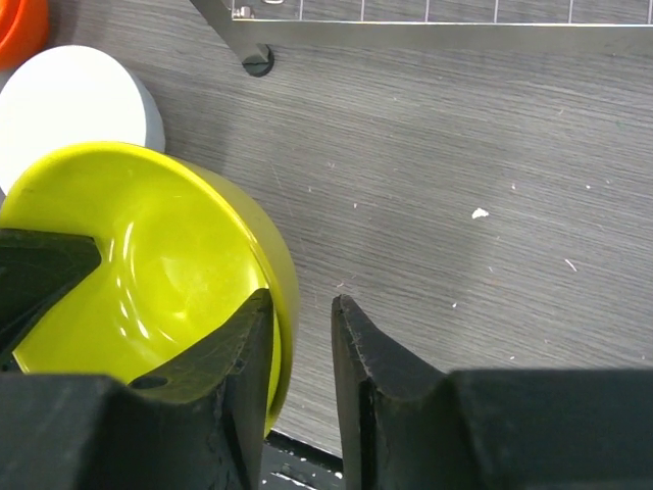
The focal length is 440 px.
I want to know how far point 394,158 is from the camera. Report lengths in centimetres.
30.6 cm
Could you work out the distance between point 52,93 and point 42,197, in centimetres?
19.3 cm
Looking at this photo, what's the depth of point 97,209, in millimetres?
161 mm
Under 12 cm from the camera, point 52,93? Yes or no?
no
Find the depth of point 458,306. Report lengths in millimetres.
297 mm
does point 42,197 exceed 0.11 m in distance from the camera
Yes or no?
yes
